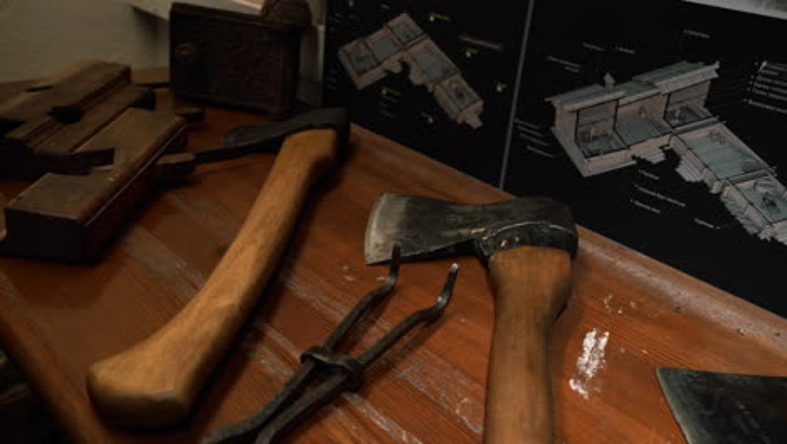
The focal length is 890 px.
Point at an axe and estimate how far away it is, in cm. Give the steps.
Position in the image: (229, 285)
Edges: (128, 426), (337, 110)
Size in pixels = √((337 − 128)² + (426 − 110)²) = 379 px
True size ≈ 27.1 cm
Distance from the camera = focal length × true size ÷ size in pixels = 890 × 27.1 ÷ 379 = 63.6 cm
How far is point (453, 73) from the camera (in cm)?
97.7
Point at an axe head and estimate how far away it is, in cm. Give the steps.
Position in the image: (464, 227)
Edges: (367, 229), (574, 226)
Size in pixels = √((574 − 367)² + (229 − 226)²) = 207 px
True size ≈ 18.3 cm
Distance from the camera = focal length × true size ÷ size in pixels = 890 × 18.3 ÷ 207 = 78.7 cm
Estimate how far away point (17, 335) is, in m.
0.651
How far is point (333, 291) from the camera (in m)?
0.736
